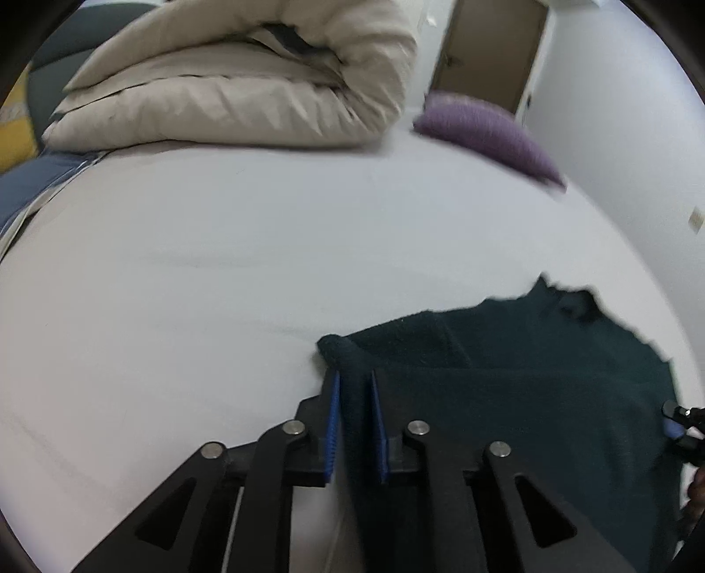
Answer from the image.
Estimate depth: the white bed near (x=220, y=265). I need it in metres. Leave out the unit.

0.178

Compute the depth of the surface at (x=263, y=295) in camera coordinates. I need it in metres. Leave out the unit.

0.167

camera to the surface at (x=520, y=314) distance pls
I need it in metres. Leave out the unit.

0.171

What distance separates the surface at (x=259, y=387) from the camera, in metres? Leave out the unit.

0.129

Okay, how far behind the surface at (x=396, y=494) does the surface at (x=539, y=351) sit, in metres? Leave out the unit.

0.060

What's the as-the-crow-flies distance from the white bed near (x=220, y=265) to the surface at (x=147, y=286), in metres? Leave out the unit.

0.061

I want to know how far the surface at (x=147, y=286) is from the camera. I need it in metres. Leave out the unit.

0.156

